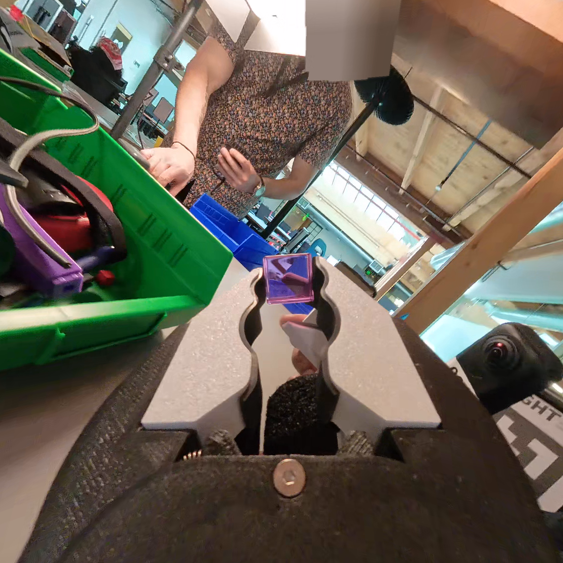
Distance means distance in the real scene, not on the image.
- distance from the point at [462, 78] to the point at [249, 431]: 97.1 inches
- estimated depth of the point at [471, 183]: 169.4 inches
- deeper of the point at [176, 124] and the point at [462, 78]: The point at [462, 78]
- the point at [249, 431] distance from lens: 7.9 inches
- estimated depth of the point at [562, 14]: 60.3 inches
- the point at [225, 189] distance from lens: 40.2 inches
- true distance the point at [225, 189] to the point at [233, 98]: 11.0 inches
